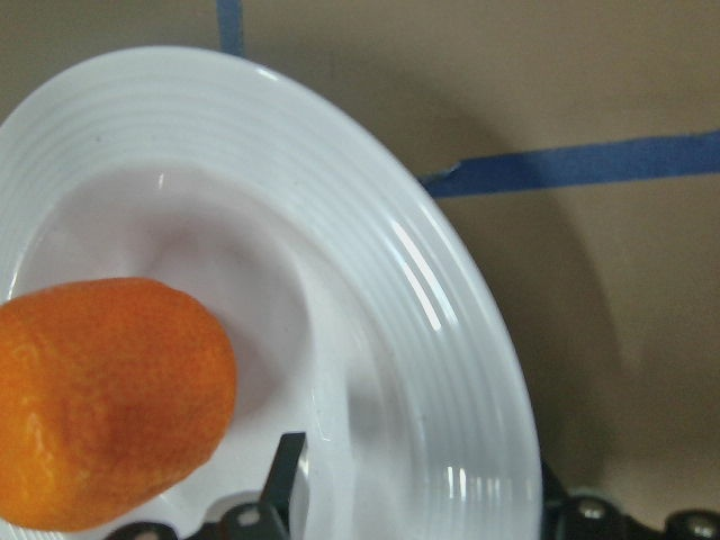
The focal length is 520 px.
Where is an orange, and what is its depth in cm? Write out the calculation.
Location: (118, 366)
Edge pixels: (118, 279), (118, 515)
Span in pixels = 515 - 279 = 236 px
Actual span ≈ 6.6 cm
Depth = focal length * actual span / span in pixels = 520 * 6.6 / 236 = 14.5 cm
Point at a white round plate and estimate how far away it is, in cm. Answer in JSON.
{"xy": [191, 169], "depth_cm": 15.1}
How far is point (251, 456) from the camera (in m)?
0.18
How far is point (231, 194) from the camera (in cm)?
15.0
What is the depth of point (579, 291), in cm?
13.7
